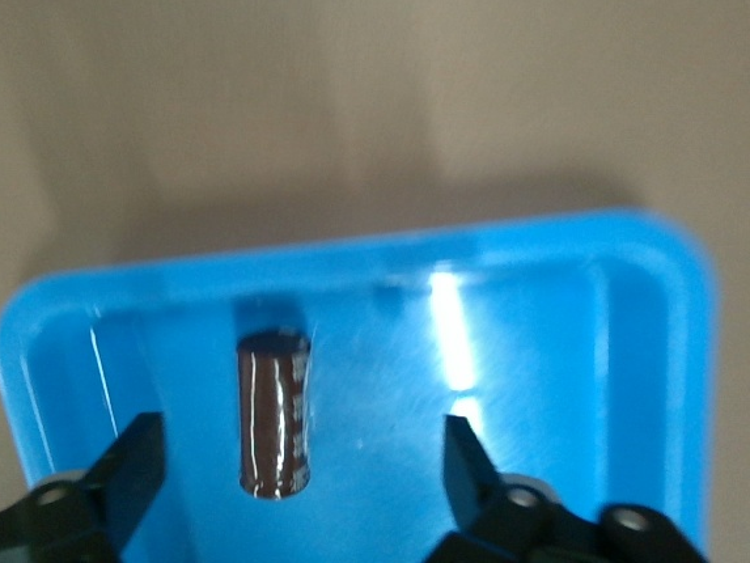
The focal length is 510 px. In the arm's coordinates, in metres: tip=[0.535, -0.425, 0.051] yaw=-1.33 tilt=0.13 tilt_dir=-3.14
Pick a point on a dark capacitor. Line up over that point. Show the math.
Dark capacitor: pixel (271, 413)
Going straight down, the gripper lands at: (312, 390)
Gap right in the picture ≈ -0.014 m
Gap up in the picture ≈ -0.002 m
Picture right, in the arm's axes = (cos(yaw), sin(yaw)) = (cos(-1.33), sin(-1.33)) = (0.238, -0.971)
Picture up, in the arm's axes = (-sin(yaw), cos(yaw)) = (0.971, 0.238)
Move = gap right × picture right + gap up × picture up = -0.014 × (0.238, -0.971) + (-0.002) × (0.971, 0.238) = (-0.005, 0.013) m
Target = tip + move = (0.535, -0.425) + (-0.005, 0.013) = (0.530, -0.412) m
Length of the move = √((-0.005)² + 0.013²) = 0.014 m
Lined up to begin with (within 0.02 m)? 0.014 < 0.02, so yes
